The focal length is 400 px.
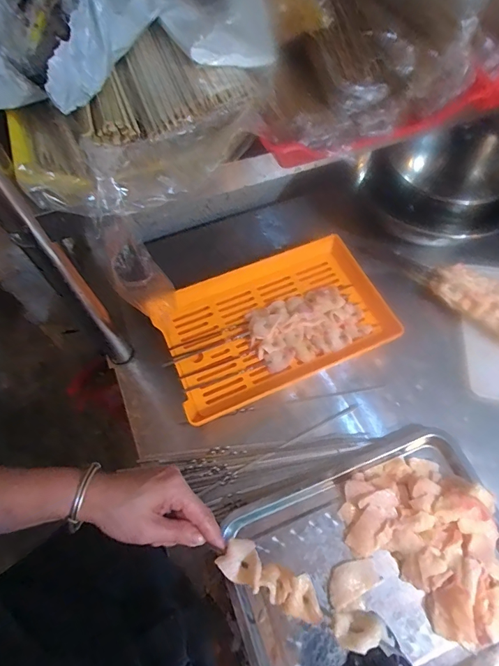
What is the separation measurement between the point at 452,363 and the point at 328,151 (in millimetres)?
409

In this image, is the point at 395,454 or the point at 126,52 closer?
the point at 126,52

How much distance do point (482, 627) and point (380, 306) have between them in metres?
0.425

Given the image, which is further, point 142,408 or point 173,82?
point 142,408

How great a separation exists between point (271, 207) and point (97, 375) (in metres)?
0.582

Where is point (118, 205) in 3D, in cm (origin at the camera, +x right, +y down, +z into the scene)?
(-11.0, -10.8, 34.4)

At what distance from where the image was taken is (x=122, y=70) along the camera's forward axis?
0.345 metres

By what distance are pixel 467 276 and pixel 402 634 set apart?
0.505 metres

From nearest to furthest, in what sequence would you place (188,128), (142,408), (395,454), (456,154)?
(188,128), (395,454), (142,408), (456,154)

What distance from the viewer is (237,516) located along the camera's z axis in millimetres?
502

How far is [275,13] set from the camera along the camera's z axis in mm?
345

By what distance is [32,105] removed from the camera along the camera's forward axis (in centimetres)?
33.3

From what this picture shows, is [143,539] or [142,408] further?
[142,408]

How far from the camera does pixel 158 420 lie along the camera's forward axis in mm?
583

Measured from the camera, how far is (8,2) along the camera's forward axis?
290 millimetres

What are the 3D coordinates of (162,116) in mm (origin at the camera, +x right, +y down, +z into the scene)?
(-68, -171, 315)

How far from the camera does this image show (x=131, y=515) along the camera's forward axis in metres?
0.353

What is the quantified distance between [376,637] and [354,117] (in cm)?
44.4

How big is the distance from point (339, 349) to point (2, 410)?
4.029 ft

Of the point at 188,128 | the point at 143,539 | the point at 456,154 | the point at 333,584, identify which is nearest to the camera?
the point at 188,128

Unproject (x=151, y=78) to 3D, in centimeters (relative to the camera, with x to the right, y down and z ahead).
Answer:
(-8.0, -20.8, 32.8)

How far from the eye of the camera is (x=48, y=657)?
29.2cm

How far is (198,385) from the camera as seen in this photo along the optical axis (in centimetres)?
58.7
